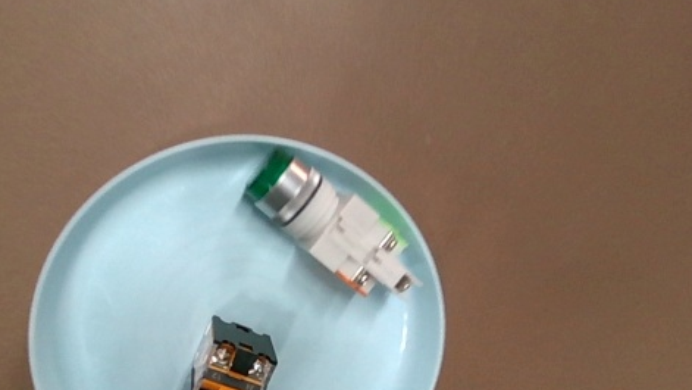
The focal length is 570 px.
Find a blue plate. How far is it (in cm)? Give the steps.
Pixel: (166, 250)
Endpoints: (30, 332), (444, 332)
Size in the image = 444 - 30 = 414 px
True size ~ 18.5 cm
Depth = focal length * true size / size in the image = 570 * 18.5 / 414 = 25.5 cm
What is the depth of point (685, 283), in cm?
30.6
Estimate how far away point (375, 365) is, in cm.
28.1
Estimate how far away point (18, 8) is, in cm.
22.5
